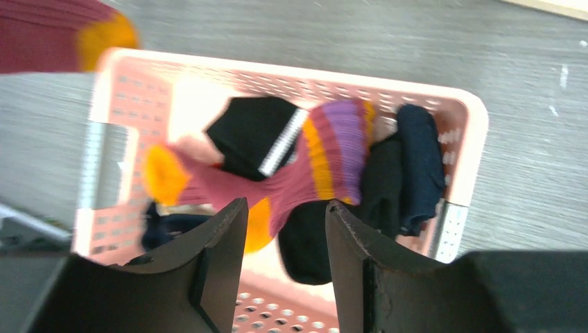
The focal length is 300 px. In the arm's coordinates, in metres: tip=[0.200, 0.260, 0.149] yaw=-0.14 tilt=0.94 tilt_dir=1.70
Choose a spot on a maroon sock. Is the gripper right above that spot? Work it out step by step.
Maroon sock: at (298, 166)
Spot straight below the gripper: (309, 199)
Error right in the image ~ -0.013 m
Error up in the image ~ 0.021 m
Image right, in the arm's axes = (cos(yaw), sin(yaw)) = (cos(-0.14), sin(-0.14)) = (0.990, -0.140)
Image up, in the arm's axes = (-sin(yaw), cos(yaw)) = (0.140, 0.990)
Move = error right * image right + error up * image up = -0.013 * (0.990, -0.140) + 0.021 * (0.140, 0.990) = (-0.010, 0.023) m
Target = tip + move = (0.200, 0.260) + (-0.010, 0.023) = (0.190, 0.283) m
Length of the move = sqrt((-0.010)**2 + 0.023**2) = 0.025 m
Lined up (within 0.02 m)? 0.025 >= 0.02, so no
